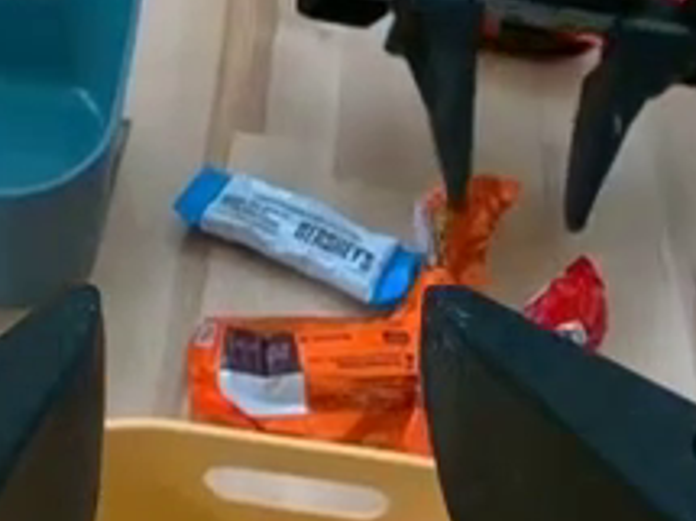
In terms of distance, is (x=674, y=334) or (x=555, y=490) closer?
(x=555, y=490)

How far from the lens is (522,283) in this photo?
416 mm

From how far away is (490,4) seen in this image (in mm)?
401

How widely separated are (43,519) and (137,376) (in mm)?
293

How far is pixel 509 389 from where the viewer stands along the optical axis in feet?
0.290

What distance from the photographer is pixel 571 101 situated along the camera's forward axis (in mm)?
484

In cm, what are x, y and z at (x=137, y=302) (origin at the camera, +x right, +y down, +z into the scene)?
(-7.8, 1.6, 38.4)

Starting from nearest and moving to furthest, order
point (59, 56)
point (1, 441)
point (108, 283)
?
point (1, 441), point (108, 283), point (59, 56)

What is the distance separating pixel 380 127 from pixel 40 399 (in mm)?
389

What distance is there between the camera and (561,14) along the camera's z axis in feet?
1.334

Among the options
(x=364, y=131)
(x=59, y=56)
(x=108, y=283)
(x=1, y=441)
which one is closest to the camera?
(x=1, y=441)

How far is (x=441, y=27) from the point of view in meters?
0.387

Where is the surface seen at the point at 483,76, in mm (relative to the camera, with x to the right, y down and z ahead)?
(60, -85, 489)

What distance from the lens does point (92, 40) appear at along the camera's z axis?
1.361 ft

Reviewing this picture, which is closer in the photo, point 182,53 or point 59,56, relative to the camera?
point 59,56

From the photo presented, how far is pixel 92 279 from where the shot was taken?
0.388 metres

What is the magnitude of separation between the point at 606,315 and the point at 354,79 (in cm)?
15.1

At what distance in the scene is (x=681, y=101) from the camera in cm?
49.4

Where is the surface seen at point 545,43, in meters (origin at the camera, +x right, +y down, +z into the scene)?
(0.089, -0.101, 0.498)

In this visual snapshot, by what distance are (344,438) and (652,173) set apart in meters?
0.193

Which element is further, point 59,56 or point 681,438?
point 59,56

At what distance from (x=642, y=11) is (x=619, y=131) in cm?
4.6

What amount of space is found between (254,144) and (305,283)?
7.5 cm
